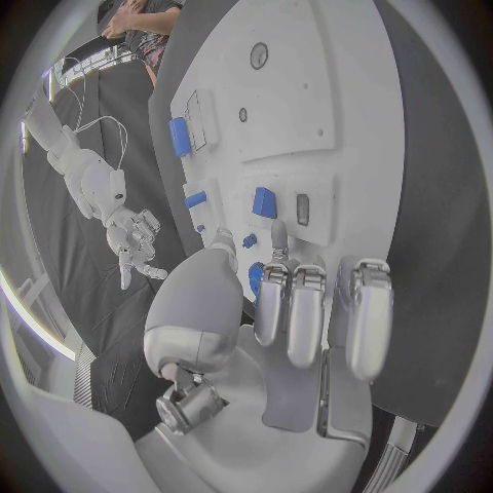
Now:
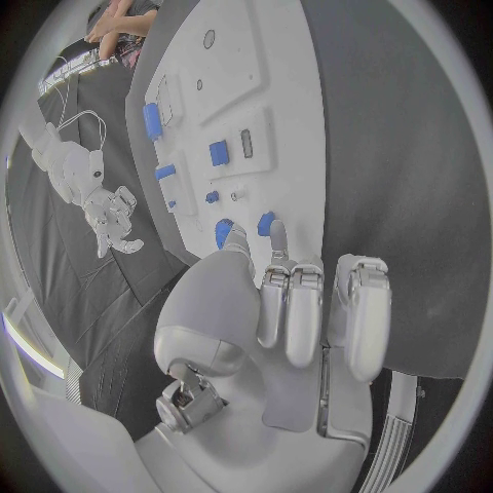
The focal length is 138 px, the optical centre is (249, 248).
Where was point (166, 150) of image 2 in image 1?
[196, 173]
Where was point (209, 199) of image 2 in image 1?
[246, 244]
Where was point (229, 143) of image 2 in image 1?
[279, 199]
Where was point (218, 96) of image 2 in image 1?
[269, 138]
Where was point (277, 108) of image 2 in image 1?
[346, 180]
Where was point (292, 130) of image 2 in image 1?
[358, 213]
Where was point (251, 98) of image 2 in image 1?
[313, 154]
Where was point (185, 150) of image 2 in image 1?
[219, 180]
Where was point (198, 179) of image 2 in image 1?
[234, 214]
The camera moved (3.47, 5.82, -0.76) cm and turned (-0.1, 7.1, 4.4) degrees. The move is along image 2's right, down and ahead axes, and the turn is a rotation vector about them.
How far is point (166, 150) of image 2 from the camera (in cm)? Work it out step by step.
Same point in image 1: (196, 173)
Lens distortion: too large to triangulate
Depth by eye ~ 25.8 cm
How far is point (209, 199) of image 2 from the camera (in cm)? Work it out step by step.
Same point in image 1: (246, 244)
Lens distortion: too large to triangulate
Depth by eye ~ 20.8 cm
